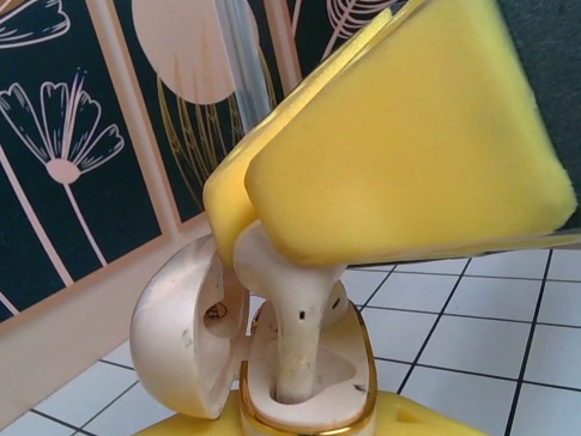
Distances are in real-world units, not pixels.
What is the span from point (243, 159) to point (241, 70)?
826mm

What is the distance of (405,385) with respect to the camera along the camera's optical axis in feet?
1.473

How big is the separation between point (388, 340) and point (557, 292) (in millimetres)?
207

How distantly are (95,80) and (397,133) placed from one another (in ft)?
2.161

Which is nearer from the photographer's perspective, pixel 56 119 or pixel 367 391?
pixel 367 391

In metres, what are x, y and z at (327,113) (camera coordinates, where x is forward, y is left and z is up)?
(0.060, -0.005, 0.013)

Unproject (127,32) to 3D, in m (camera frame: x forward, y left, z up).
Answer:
(0.679, 0.228, 0.258)

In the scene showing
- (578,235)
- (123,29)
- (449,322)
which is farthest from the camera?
(123,29)

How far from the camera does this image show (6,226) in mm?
534

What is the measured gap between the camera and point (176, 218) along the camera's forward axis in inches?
29.29

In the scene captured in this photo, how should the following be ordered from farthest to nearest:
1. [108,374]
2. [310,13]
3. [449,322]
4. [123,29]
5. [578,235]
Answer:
1. [310,13]
2. [123,29]
3. [108,374]
4. [449,322]
5. [578,235]

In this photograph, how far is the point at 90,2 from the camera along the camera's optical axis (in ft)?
2.074

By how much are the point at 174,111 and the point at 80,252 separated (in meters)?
0.265

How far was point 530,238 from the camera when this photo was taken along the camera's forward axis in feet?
0.196

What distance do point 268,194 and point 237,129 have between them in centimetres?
82.9

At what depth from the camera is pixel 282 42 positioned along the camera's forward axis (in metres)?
0.829

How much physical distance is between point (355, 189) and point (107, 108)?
65.8 cm

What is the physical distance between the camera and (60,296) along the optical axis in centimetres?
58.3

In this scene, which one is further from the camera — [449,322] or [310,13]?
[310,13]

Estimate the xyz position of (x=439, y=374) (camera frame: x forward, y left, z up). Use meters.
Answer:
(0.454, -0.146, -0.153)

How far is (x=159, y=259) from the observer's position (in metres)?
0.714

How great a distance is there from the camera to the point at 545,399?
15.48 inches

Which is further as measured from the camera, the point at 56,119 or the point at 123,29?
the point at 123,29
